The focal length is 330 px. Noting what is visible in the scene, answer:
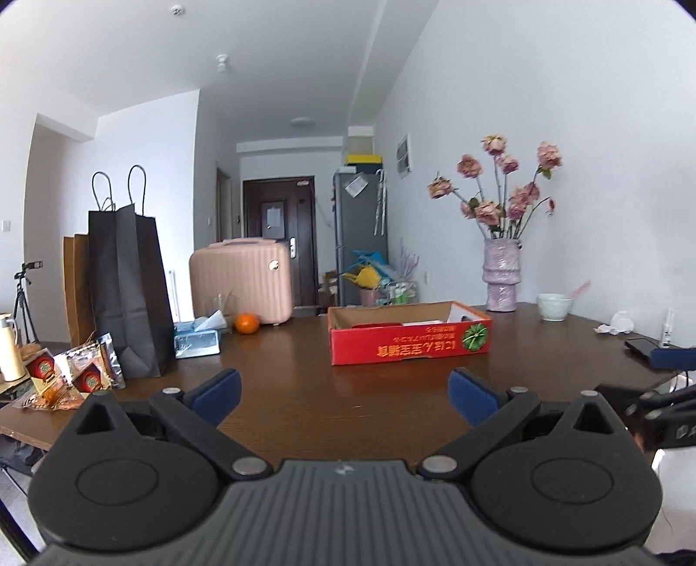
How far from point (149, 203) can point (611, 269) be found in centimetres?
343.0

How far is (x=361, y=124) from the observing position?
3.80m

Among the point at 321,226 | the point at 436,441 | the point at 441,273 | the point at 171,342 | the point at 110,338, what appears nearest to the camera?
the point at 436,441

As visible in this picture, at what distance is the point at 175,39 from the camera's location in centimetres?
168.4

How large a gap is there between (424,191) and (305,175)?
10.355 ft

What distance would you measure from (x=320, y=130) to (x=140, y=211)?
2753mm

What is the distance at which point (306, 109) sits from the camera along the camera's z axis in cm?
349.8

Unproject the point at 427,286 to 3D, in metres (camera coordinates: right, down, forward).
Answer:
(0.596, -0.034, 2.347)

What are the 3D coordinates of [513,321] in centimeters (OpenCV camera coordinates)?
(46.8, 8.5, 82.4)

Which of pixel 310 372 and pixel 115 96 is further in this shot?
pixel 115 96

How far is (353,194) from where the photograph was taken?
338.8 cm

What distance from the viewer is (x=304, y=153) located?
4856 millimetres

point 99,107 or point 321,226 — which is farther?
point 321,226

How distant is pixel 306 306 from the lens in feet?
16.76

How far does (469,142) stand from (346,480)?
174.6 centimetres

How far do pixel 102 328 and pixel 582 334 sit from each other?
3.420 ft

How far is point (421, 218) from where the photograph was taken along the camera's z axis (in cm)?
236.3

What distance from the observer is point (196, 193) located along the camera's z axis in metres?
2.88

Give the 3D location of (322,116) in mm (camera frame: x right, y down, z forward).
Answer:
(-310, -2231, 3726)

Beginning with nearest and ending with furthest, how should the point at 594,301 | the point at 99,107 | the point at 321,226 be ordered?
the point at 594,301
the point at 99,107
the point at 321,226

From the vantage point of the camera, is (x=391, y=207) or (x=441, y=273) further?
(x=391, y=207)

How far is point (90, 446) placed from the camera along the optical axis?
0.167ft

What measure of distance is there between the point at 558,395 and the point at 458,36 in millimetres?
1822
